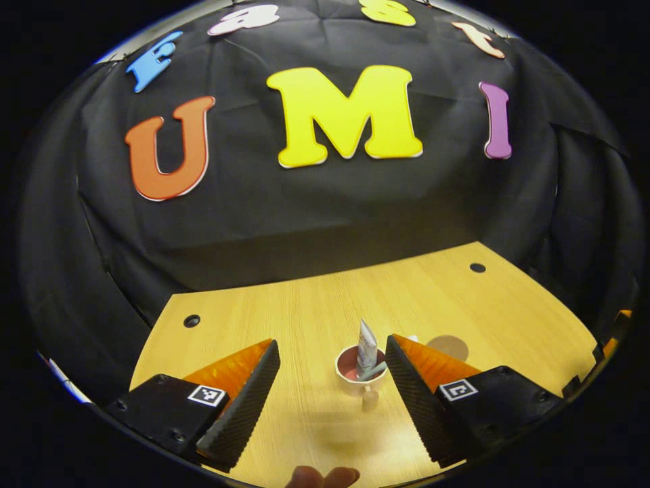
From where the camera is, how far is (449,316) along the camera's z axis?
1.175ft

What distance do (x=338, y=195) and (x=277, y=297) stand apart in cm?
31.4

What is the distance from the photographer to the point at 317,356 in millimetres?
330

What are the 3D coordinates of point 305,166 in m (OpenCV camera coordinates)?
(-0.045, -0.199, 0.461)

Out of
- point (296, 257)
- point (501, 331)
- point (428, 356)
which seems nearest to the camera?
point (428, 356)

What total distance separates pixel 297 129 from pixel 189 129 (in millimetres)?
269

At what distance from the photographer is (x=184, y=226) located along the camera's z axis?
0.466 metres

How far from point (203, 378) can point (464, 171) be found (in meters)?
0.692

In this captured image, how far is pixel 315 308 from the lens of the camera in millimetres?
460

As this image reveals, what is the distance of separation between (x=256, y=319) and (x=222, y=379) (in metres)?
0.388

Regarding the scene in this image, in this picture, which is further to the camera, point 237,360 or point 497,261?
point 497,261

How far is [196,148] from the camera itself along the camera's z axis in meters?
0.398

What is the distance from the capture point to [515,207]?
52.5 centimetres

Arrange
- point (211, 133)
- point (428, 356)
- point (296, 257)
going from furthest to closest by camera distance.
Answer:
point (296, 257) → point (211, 133) → point (428, 356)

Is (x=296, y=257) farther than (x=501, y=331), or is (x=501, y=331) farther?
(x=296, y=257)

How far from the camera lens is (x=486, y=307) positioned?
1.162 feet

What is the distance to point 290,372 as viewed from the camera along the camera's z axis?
0.301 meters

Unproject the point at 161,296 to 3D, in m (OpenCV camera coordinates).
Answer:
(-0.528, 0.186, 0.530)

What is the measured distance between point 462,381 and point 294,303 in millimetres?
451

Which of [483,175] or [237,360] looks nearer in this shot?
[237,360]

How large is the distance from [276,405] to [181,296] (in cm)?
46.8

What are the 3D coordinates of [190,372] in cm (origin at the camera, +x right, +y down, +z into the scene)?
(-26.0, 27.4, 28.2)

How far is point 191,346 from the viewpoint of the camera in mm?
349
